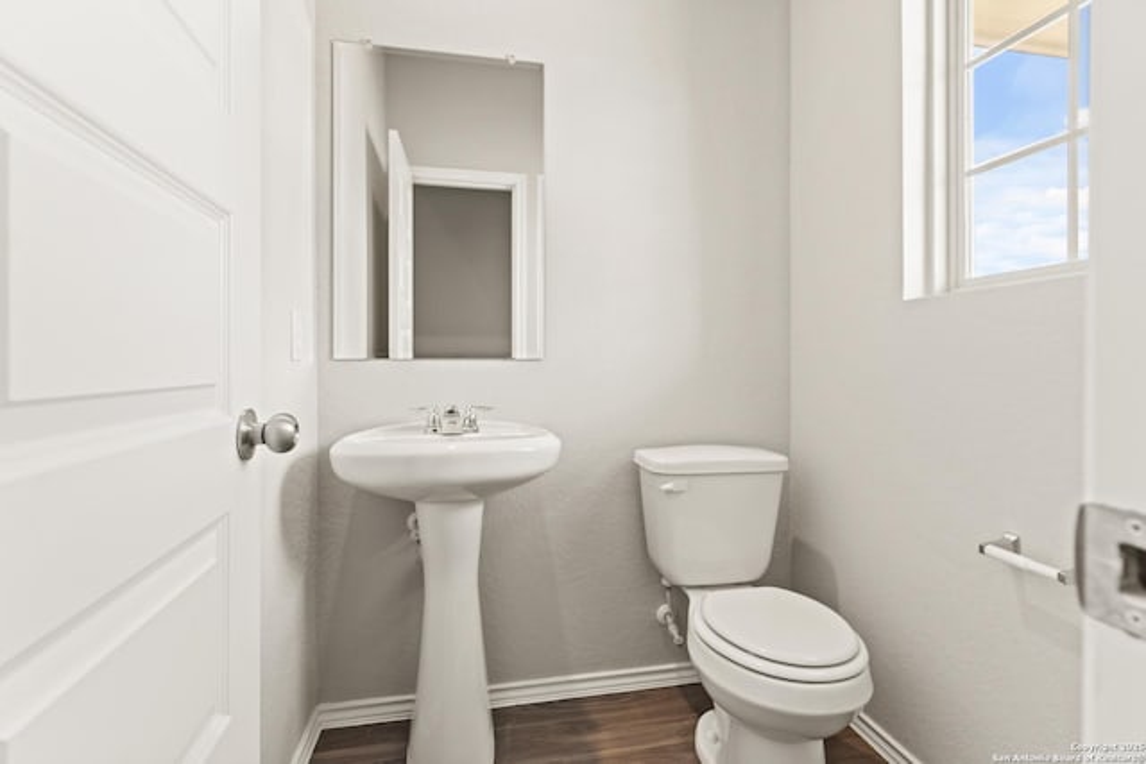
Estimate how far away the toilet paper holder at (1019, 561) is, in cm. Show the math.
Opposite edges: (981, 542), (1073, 583)
Physical size ≈ 19.9 cm
Apparent size = √((1073 - 981)² + (583 - 542)²) = 101 px
Focal length ≈ 570 px
Distance = focal length × physical size / apparent size = 570 × 19.9 / 101 = 112.3 cm
